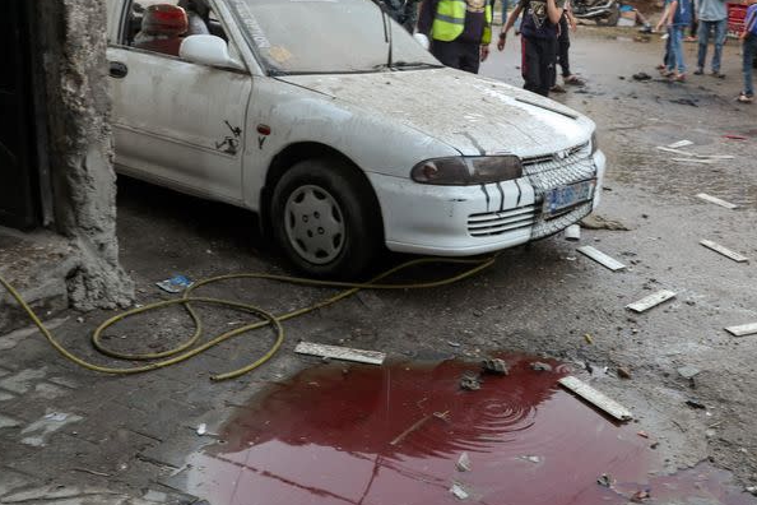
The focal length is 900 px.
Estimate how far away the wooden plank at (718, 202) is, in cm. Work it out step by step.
Edges: (696, 194), (736, 207)
Physical size ≈ 35.0 cm
Size in the image = √((736 − 696)² + (207 − 194)²) = 42 px
Distance from the camera = focal length × physical size / size in the image = 900 × 35.0 / 42 = 750.0 cm
